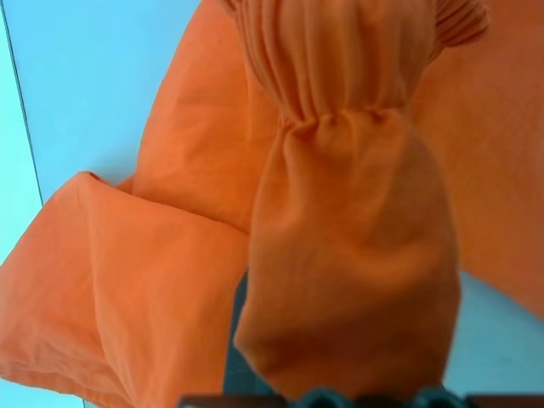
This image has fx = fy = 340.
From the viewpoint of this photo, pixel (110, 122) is 182 millimetres away.
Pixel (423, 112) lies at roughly 135 millimetres from the camera.
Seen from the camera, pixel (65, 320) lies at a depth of 174 millimetres.
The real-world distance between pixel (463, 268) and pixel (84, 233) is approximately 181 millimetres.
